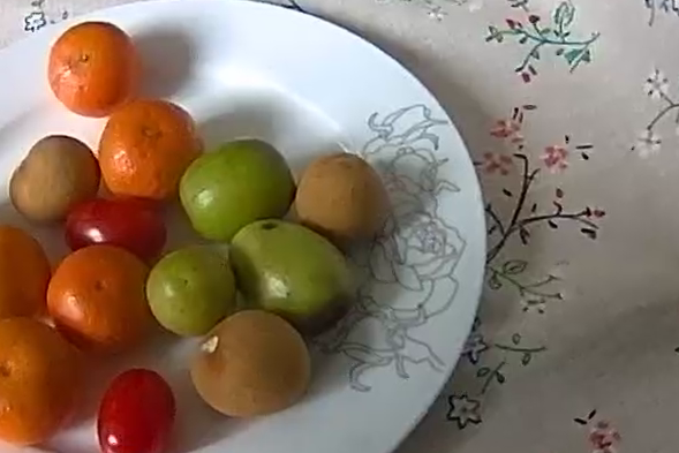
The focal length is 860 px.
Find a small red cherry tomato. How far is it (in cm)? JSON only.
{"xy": [140, 404], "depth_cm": 20.8}
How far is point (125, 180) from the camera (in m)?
0.24
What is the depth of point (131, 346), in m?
0.23
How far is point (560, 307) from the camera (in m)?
0.24
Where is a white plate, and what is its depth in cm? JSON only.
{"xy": [281, 76], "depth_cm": 28.9}
